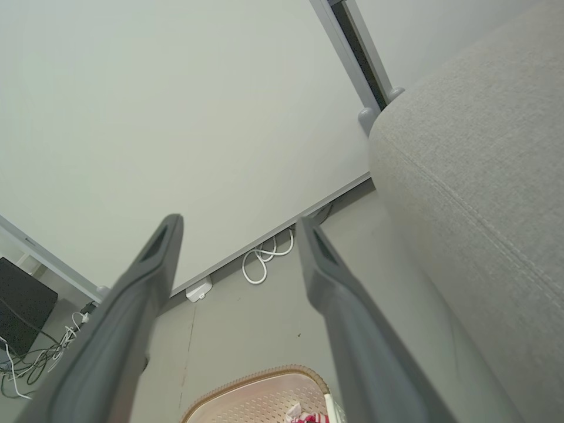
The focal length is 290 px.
Prompt: Along the viewing direction, how far away is the surface at (500,29)? (in centimeters) Roughly is fine.
Response: approx. 42 cm

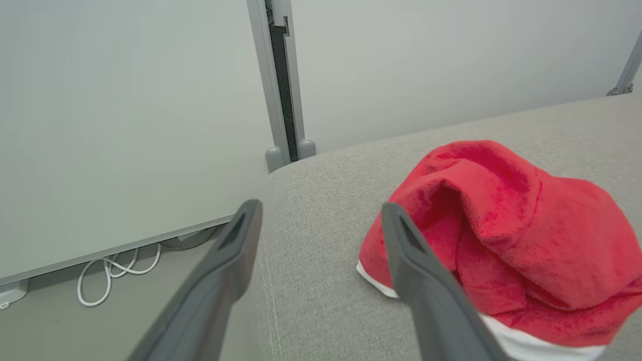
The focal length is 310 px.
Prompt: Along the viewing direction, how far away is the surface at (291,152)? (in centimeters) Roughly is fine.
Response: approx. 74 cm

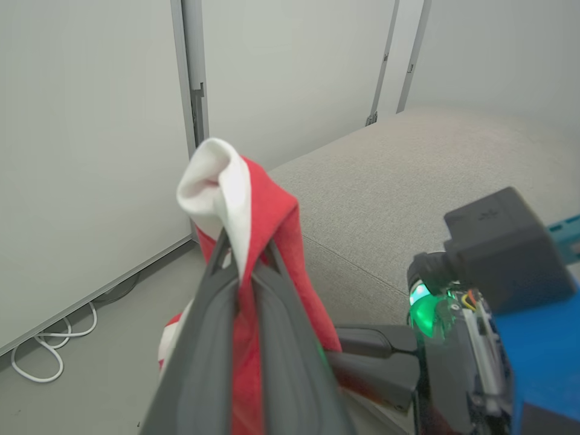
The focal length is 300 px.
Prompt: Along the viewing direction, how far away is the surface at (521,146)? (in centimeters) Roughly is fine.
Response: approx. 81 cm

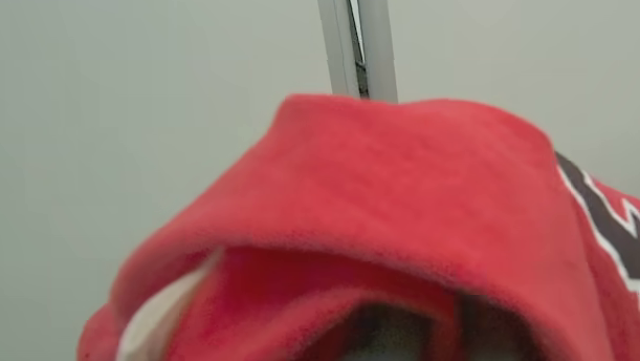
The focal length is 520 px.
Prompt: Along the viewing direction, how far away is the surface at (183,177)? (in centimeters) Roughly is fine.
Response: approx. 63 cm

